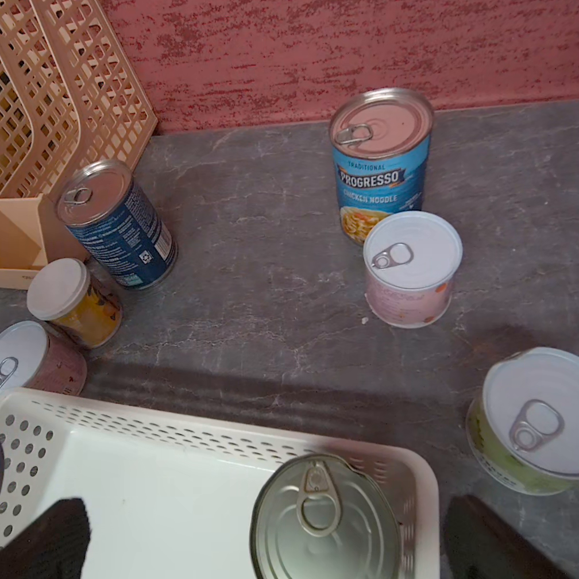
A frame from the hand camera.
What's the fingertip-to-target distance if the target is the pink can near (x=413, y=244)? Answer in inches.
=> Right now, the pink can near (x=413, y=244) is 10.8 inches from the gripper tips.
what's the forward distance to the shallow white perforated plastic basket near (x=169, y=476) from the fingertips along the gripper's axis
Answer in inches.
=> To be level with the shallow white perforated plastic basket near (x=169, y=476), the gripper must still advance 6.8 inches.
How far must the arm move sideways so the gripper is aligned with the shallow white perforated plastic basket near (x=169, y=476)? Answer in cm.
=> With respect to the gripper tips, the lateral displacement of the shallow white perforated plastic basket near (x=169, y=476) is 8.0 centimetres left.
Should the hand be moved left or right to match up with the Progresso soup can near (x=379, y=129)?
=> From the hand's current position, the Progresso soup can near (x=379, y=129) is to the right.
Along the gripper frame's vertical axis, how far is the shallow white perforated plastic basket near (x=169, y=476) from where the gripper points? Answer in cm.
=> For the arm to point straight at the shallow white perforated plastic basket near (x=169, y=476), its up/down shift in the gripper's frame is 18.7 centimetres down.
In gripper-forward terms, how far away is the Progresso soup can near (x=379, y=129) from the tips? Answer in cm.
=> Only counting the approach direction, the Progresso soup can near (x=379, y=129) is forward of the fingertip plane by 29.2 centimetres.
